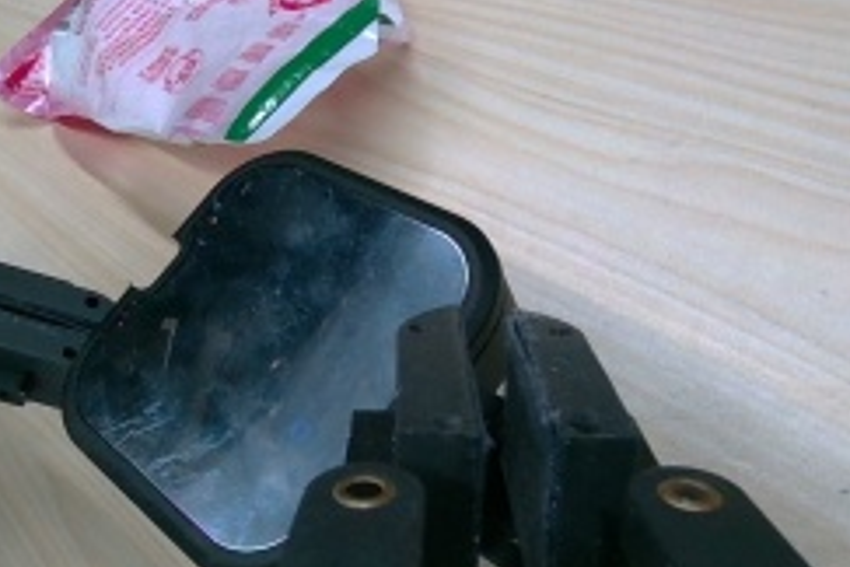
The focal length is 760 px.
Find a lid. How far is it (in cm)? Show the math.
Pixel: (274, 379)
Opposite edges: (140, 503), (434, 208)
Size in the image = sqrt((434 - 140)^2 + (503 - 208)^2) = 416 px
Physical size: about 6.8 cm
Depth = focal length * physical size / size in the image = 760 * 6.8 / 416 = 12.4 cm
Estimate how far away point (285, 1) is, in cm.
27.4
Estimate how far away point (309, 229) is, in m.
0.141
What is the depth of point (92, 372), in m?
0.143
